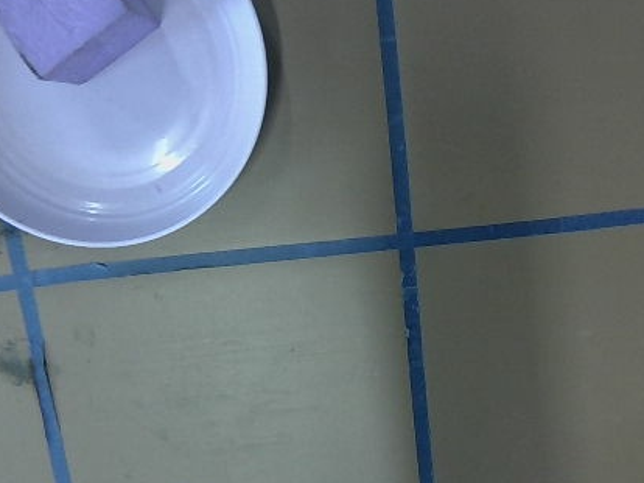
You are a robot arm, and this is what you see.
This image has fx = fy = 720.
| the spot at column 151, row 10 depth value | 16.7 in |
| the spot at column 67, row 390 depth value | 18.8 in |
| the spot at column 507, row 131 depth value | 17.1 in |
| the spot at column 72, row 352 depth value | 18.6 in |
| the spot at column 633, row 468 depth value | 18.6 in |
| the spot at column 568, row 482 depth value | 18.8 in |
